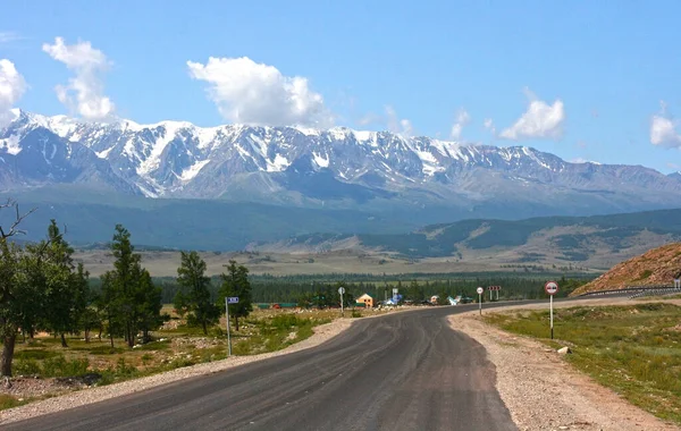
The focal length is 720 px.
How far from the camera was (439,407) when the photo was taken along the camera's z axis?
1989cm

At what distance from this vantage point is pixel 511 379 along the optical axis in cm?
2550

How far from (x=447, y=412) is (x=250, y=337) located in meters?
51.0

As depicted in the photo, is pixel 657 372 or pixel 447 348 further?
pixel 447 348

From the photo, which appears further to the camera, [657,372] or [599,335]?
[599,335]

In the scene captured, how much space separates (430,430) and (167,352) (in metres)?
54.2

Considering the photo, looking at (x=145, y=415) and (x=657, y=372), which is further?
(x=657, y=372)

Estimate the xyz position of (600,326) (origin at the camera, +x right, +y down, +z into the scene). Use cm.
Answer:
(2152, 914, 5941)

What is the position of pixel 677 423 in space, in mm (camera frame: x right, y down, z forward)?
(8526, 5277, 18219)

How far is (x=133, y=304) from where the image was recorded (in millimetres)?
76062

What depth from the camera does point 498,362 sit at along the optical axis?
30.8 meters

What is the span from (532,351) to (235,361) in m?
15.1

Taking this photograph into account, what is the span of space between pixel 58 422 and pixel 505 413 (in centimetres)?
1209

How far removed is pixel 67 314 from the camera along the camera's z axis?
37.3 metres

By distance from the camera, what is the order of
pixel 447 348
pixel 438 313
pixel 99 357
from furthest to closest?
pixel 438 313, pixel 99 357, pixel 447 348

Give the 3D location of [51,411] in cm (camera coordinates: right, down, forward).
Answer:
(-881, 597, 2194)

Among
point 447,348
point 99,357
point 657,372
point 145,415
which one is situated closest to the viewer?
point 145,415

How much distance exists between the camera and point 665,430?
56.7ft

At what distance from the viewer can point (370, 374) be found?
1059 inches

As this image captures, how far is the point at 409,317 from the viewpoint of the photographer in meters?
69.6

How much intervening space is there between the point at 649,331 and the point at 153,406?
44.2 meters

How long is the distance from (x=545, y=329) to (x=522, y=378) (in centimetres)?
2903

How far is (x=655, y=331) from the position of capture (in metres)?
54.7
